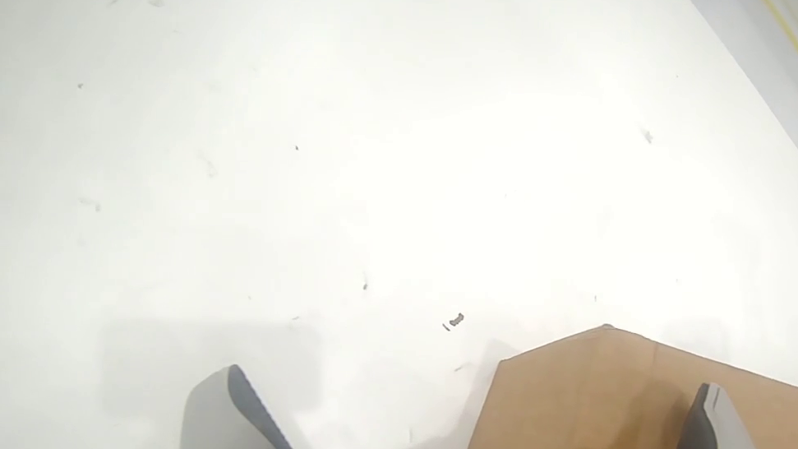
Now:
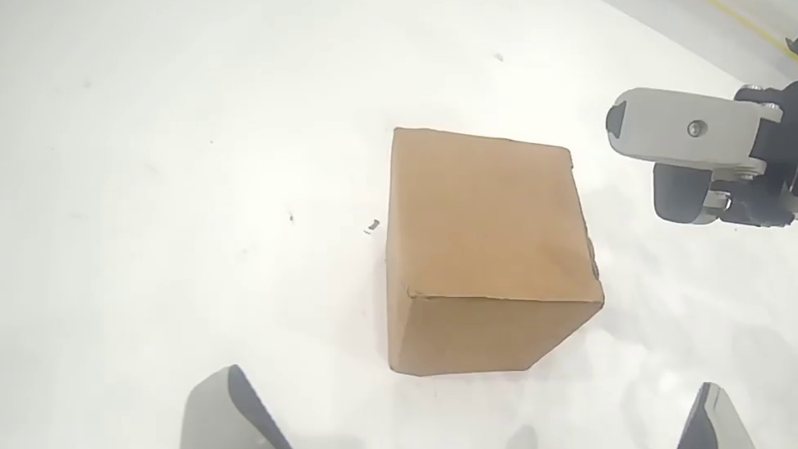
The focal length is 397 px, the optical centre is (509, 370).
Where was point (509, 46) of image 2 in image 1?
[661, 125]
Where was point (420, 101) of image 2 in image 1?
[552, 168]
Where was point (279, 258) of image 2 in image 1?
[335, 338]
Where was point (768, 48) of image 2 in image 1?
out of view
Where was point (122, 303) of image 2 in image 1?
[120, 354]
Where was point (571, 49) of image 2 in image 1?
[717, 149]
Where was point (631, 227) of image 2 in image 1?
hidden
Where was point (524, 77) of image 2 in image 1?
[664, 170]
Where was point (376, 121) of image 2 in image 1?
[498, 180]
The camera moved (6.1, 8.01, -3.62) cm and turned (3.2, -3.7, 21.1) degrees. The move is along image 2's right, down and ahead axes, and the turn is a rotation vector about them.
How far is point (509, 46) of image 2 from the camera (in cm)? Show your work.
In image 1: (661, 125)
Lens distortion: too large to triangulate
Estimated depth ≈ 33.0 cm
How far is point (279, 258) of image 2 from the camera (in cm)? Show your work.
In image 1: (335, 338)
Lens distortion: small
Corrected for the turn = (335, 338) rotated by (-3.2, 3.7, -21.1) degrees = (368, 419)
Shift in y = 419 - 258 = 161 px
Pixels from centre = 419 - 370 = 49 px
Depth = (focal length × move down - pixels from centre × move ahead) / shift = (397 × 8.01 - 49 × (-3.62)) / 161 = (3179.97 - (-177.38)) / 161 = 3357.35 / 161 = 20.9 cm
